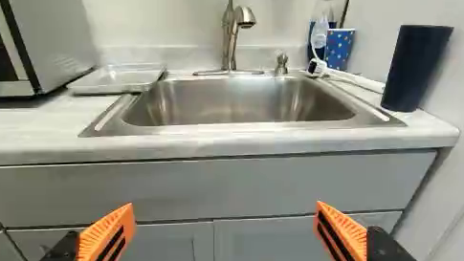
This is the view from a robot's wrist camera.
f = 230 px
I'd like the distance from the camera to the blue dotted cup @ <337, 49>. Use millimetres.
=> 754 mm
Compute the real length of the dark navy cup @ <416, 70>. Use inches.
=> 6.7 in
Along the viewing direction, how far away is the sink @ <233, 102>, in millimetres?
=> 843 mm
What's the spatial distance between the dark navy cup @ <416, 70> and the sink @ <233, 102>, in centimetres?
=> 52.3 cm
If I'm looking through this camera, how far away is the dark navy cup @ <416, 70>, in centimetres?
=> 45.8 cm
